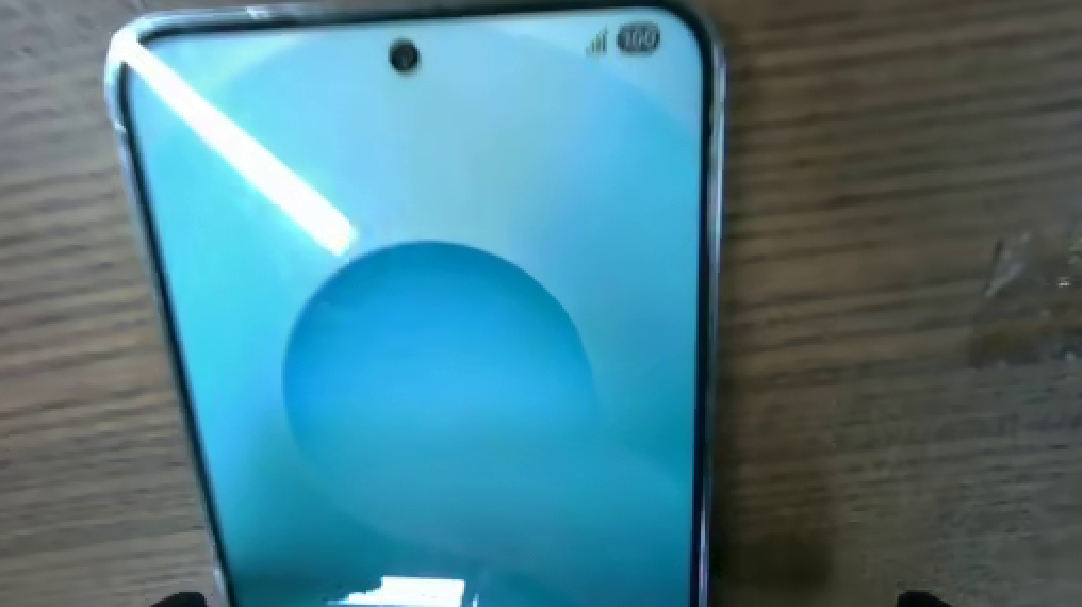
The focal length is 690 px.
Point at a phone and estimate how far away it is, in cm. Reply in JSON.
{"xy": [422, 179], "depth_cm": 8.3}
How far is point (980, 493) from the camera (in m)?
0.10
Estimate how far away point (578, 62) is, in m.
0.08
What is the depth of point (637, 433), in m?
0.09
